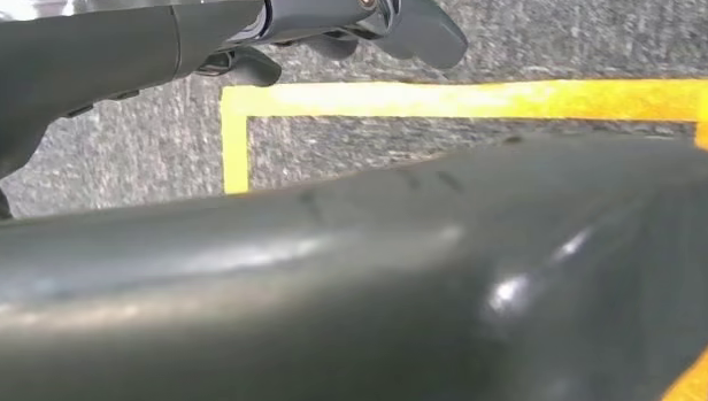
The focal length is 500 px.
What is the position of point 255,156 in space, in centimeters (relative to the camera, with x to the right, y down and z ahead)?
(-8.8, -3.9, 43.6)

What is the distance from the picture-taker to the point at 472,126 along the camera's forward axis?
1.220 ft

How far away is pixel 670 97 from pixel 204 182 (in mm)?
377

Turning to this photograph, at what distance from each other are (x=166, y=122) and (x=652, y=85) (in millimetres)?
397

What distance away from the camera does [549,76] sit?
1.134 ft

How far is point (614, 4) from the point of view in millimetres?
323

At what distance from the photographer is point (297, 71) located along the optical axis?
0.408 meters

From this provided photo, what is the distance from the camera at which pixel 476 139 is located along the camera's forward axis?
37.4 centimetres

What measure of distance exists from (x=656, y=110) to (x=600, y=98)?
3.5cm

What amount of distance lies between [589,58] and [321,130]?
20.6cm

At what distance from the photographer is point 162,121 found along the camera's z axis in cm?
45.9

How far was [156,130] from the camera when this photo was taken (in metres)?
0.463

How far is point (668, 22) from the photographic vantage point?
1.038ft

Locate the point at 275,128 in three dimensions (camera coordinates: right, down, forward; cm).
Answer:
(-6.8, -6.3, 42.4)

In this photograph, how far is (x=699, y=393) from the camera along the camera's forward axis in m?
0.362

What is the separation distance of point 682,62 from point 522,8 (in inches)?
4.22

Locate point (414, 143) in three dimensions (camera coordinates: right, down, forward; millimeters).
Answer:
(47, -45, 389)
